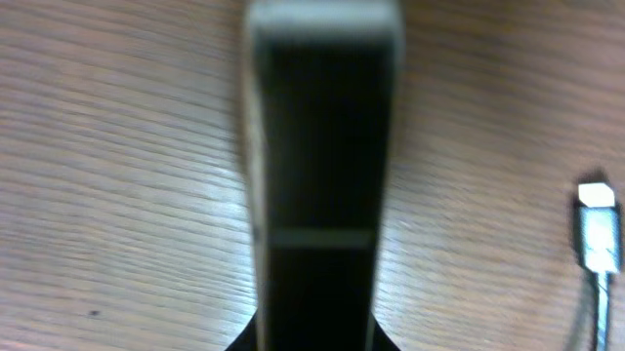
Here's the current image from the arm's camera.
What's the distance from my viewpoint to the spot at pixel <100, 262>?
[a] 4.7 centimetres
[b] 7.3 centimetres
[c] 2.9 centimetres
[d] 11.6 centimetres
d
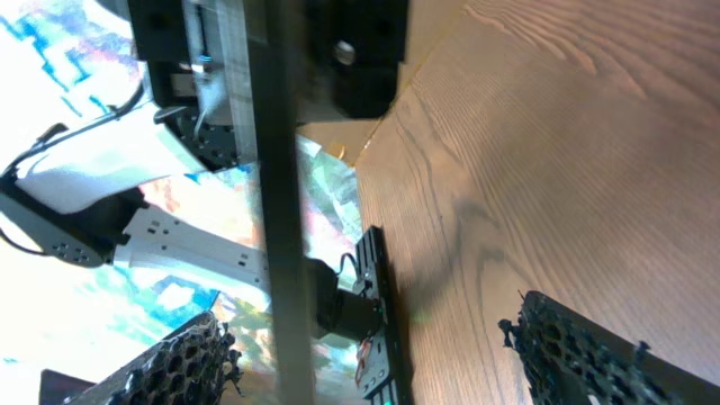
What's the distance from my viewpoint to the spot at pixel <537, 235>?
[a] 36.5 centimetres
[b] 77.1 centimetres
a
